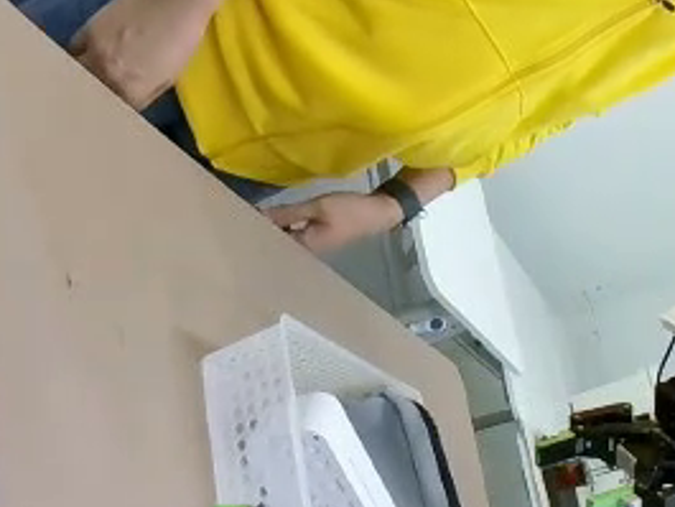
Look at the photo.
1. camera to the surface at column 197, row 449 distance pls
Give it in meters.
Roughly 0.627 metres from the viewpoint.
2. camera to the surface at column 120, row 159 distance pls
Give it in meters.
Roughly 0.650 metres from the viewpoint.
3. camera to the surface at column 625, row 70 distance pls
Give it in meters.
Roughly 0.826 metres from the viewpoint.
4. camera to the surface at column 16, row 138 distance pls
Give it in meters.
Roughly 0.538 metres from the viewpoint.
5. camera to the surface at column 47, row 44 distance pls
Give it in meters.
Roughly 0.592 metres from the viewpoint.
